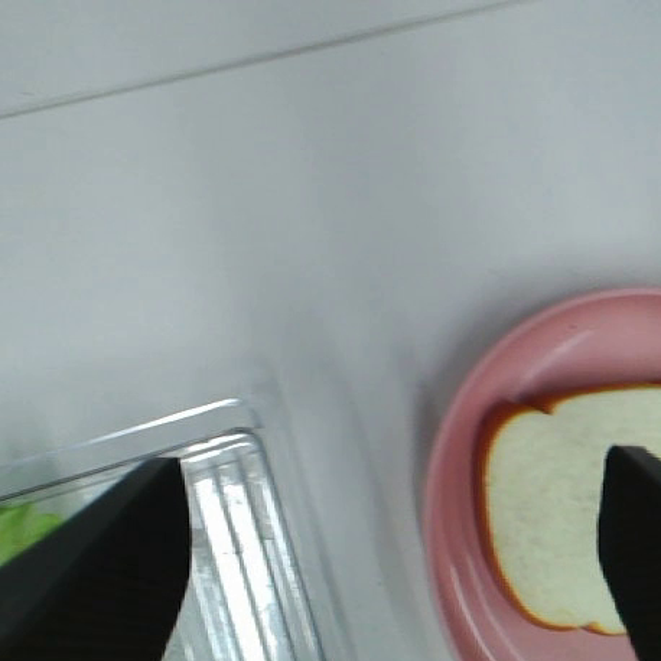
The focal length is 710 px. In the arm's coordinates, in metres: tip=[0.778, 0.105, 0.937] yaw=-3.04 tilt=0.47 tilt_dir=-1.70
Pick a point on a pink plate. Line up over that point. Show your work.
Pink plate: at (631, 335)
Going straight down, the gripper lands at: (326, 425)
Offset right in the picture: about 0.141 m
Offset up in the picture: about 0.044 m
Picture right, in the arm's axes = (cos(yaw), sin(yaw)) = (cos(-3.04), sin(-3.04)) = (-0.995, -0.101)
Picture up, in the arm's axes = (-sin(yaw), cos(yaw)) = (0.101, -0.995)
Move = offset right * picture right + offset up * picture up = 0.141 * (-0.995, -0.101) + 0.044 * (0.101, -0.995) = (-0.136, -0.058) m
Target = tip + move = (0.778, 0.105) + (-0.136, -0.058) = (0.642, 0.047) m
Length of the move = sqrt((-0.136)^2 + (-0.058)^2) = 0.148 m
Lined up to begin with (within 0.02 m)? 0.148 >= 0.02, so no
